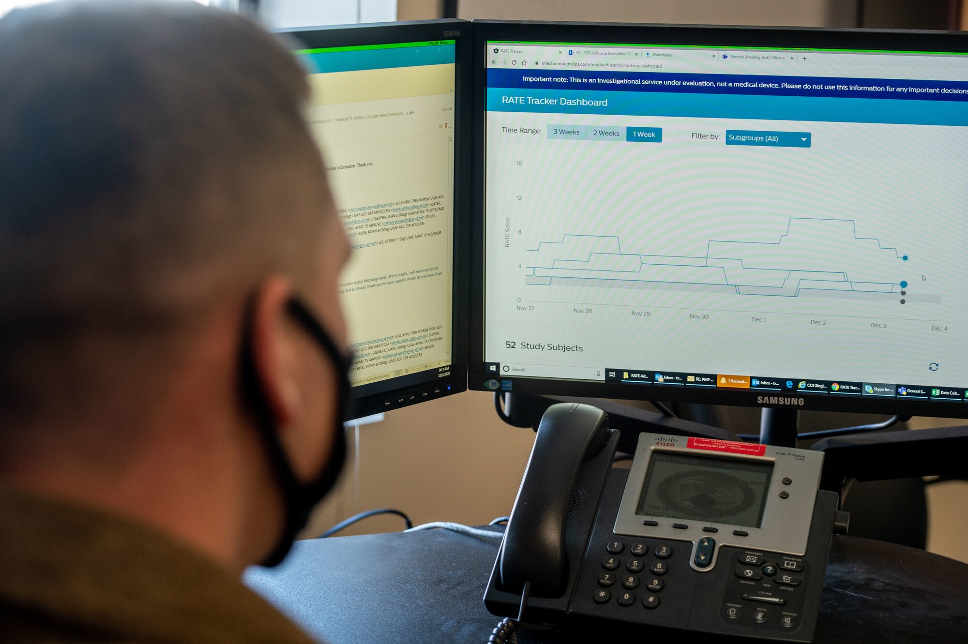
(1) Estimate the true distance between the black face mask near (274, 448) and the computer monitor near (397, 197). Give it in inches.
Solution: 17.4 in
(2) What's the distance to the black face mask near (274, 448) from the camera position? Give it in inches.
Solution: 29.6 in
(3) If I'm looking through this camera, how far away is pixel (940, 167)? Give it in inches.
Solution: 44.1 in
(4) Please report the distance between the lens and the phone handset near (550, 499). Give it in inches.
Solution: 43.4 in
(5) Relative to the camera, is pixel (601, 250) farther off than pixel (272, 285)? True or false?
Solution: true
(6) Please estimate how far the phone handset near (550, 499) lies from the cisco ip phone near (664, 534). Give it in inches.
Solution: 3.8 in
